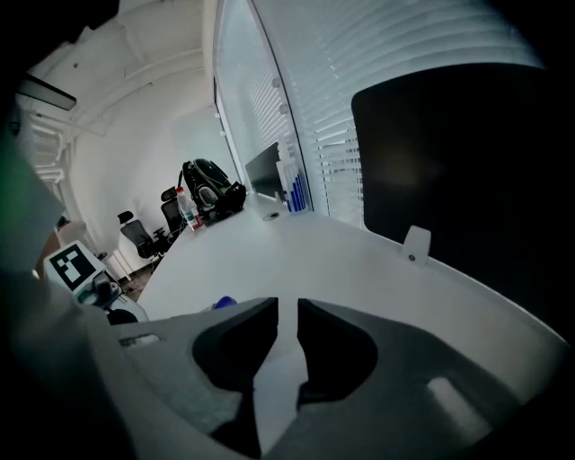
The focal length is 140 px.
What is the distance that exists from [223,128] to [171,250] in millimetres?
2143

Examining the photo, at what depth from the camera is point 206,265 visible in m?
0.311

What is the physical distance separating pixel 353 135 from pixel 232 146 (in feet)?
6.972

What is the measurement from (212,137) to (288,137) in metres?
2.158

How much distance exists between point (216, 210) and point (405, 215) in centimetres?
72.2

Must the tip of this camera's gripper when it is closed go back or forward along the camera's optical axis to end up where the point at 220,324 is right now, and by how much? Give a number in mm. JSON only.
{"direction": "back", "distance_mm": 50}

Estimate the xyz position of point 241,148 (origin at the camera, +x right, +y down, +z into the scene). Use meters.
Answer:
(-0.401, -0.682, 1.007)

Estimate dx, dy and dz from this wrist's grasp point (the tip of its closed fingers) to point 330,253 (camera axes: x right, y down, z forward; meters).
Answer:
(0.084, -0.008, 0.138)

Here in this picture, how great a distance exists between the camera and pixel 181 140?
157.2 centimetres

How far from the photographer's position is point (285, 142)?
1.171 ft

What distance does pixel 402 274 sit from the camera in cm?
15.7

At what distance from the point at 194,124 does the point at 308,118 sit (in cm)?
241.4

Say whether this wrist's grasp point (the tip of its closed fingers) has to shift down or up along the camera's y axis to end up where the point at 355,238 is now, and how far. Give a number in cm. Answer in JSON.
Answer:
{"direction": "up", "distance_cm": 3.5}

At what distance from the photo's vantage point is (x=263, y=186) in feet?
2.537

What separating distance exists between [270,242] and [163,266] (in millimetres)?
401

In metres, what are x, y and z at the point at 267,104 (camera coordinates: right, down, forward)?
(-0.081, -0.466, 0.396)

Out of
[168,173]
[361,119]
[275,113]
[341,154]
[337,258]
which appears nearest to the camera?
[361,119]

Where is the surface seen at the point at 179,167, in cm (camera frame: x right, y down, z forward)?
(-174.6, -99.3, 170.2)

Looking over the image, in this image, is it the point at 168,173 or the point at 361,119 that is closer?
the point at 361,119

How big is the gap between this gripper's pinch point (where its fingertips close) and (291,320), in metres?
0.077

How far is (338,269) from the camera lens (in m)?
0.207

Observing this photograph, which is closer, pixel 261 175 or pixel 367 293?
pixel 367 293

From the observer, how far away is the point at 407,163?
4.92 inches

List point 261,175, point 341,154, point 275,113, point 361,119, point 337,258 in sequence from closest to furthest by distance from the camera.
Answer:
1. point 361,119
2. point 337,258
3. point 341,154
4. point 275,113
5. point 261,175

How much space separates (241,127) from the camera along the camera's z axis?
77.8cm

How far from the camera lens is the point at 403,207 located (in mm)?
154

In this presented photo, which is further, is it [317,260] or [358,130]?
[317,260]
